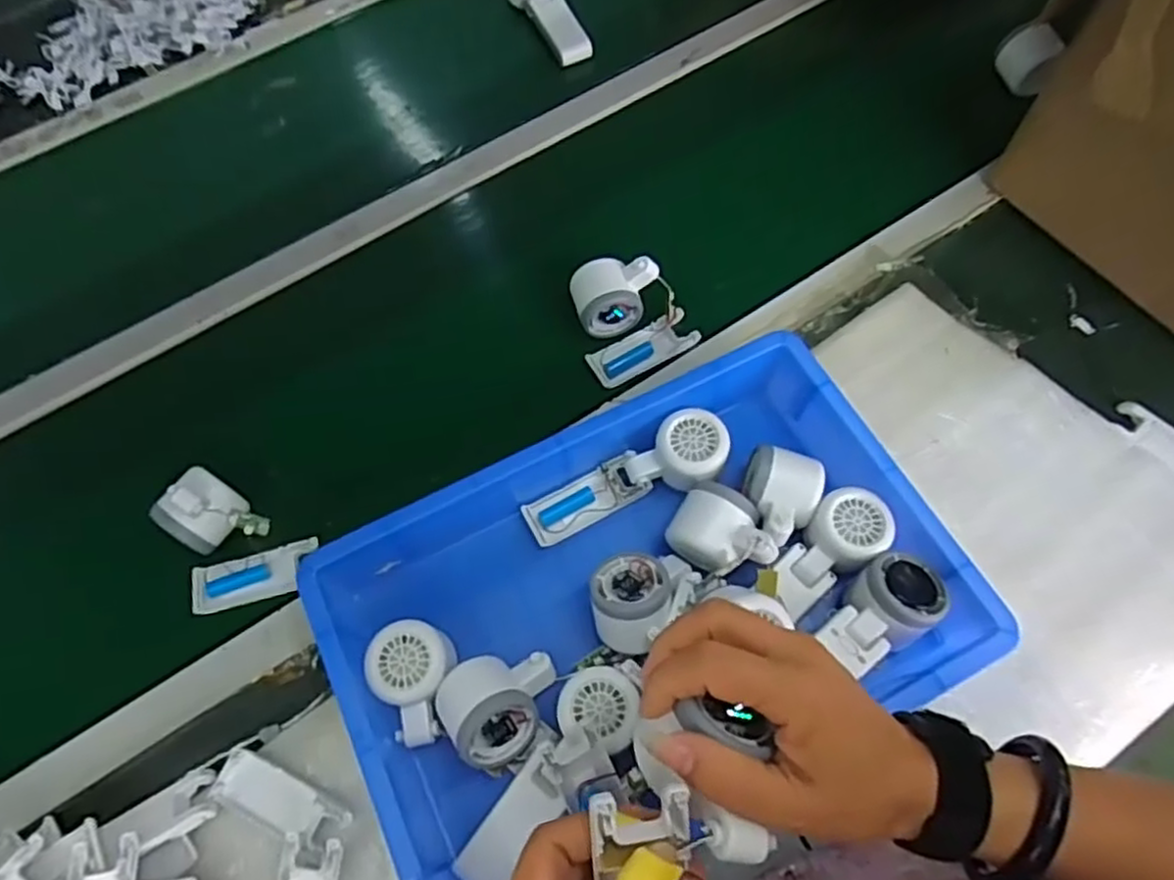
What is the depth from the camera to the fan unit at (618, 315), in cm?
65.5
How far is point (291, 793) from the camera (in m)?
0.504
